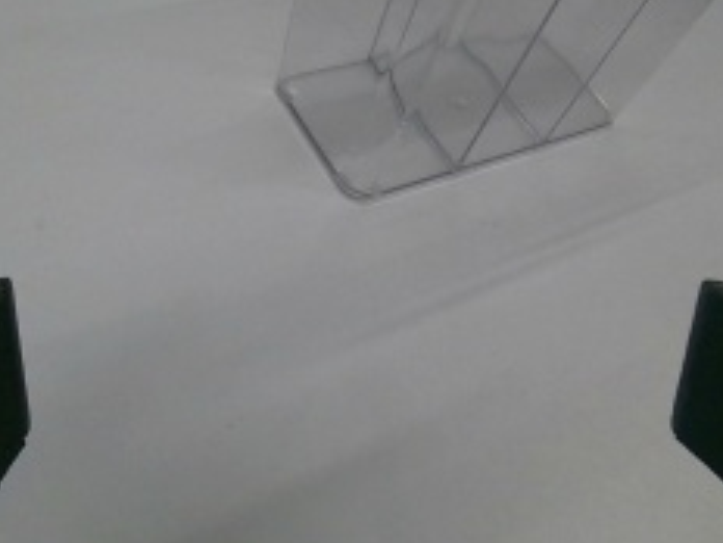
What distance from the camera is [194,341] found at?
0.578ft

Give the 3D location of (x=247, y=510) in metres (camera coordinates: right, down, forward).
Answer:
(-0.027, 0.057, 0.157)

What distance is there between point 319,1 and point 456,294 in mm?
98

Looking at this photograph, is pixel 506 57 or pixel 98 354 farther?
pixel 506 57

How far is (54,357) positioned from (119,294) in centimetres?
2.4

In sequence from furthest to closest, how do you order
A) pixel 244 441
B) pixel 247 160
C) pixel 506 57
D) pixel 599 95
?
pixel 599 95 > pixel 247 160 > pixel 506 57 > pixel 244 441

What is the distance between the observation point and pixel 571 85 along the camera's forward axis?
0.23 m

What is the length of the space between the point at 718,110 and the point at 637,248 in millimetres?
103

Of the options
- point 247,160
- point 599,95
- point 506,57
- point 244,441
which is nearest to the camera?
point 244,441

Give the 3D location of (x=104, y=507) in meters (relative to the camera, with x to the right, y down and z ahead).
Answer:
(-0.059, 0.054, 0.147)

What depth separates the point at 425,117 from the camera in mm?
197

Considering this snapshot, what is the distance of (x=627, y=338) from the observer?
8.63 inches

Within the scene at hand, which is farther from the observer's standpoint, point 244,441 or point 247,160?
point 247,160

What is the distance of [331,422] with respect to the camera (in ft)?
0.57

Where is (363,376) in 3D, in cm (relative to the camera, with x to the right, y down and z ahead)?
(0.0, 2.9, 18.5)

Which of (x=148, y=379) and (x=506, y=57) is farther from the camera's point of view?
(x=506, y=57)

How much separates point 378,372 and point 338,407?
16 mm

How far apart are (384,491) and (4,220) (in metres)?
0.13

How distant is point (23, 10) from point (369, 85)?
0.402 feet

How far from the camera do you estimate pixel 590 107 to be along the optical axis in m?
0.25

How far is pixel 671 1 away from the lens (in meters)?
0.22

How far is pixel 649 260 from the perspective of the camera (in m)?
0.24

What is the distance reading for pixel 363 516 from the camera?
16.4cm
